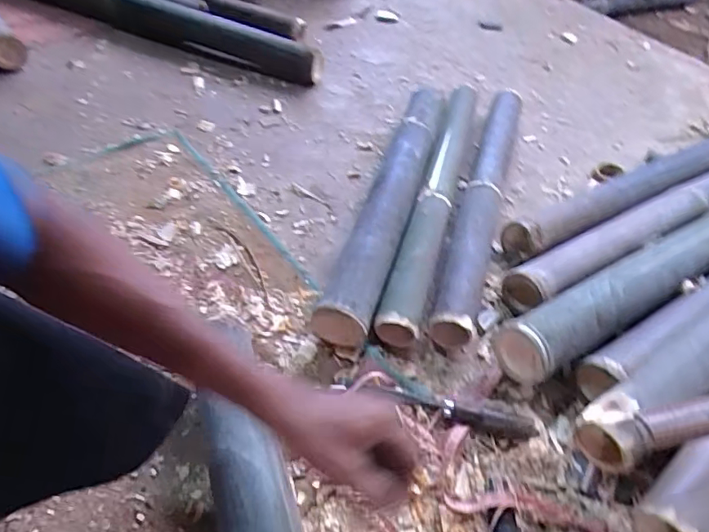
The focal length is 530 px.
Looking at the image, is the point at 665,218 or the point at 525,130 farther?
the point at 525,130

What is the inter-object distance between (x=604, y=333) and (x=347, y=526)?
405 millimetres

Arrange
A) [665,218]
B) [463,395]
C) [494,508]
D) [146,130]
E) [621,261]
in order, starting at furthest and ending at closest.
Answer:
[146,130], [665,218], [621,261], [463,395], [494,508]

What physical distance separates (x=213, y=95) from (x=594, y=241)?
30.16 inches

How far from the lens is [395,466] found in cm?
42.6

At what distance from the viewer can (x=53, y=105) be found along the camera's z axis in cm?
100.8

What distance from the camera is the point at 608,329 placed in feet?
2.281

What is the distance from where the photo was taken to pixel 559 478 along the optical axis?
0.608m

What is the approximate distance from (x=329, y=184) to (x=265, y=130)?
19.6 cm

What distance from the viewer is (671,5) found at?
2083 mm

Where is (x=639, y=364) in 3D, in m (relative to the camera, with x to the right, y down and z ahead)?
(0.346, 0.120, 0.644)

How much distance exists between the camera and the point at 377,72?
1.218 meters

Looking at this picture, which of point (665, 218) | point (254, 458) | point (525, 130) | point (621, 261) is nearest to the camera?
point (254, 458)

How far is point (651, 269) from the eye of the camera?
0.758 m

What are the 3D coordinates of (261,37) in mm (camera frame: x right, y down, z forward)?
(-196, -483, 1121)

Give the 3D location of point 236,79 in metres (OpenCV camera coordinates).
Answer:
(-0.250, -0.395, 1.121)

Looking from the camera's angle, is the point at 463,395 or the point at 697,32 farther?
the point at 697,32

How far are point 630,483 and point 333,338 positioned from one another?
38.9cm

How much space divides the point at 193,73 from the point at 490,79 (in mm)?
665

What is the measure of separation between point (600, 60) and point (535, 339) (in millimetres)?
1018

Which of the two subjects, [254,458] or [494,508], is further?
[494,508]

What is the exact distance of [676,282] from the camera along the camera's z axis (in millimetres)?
771

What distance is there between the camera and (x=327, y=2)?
1.280 metres
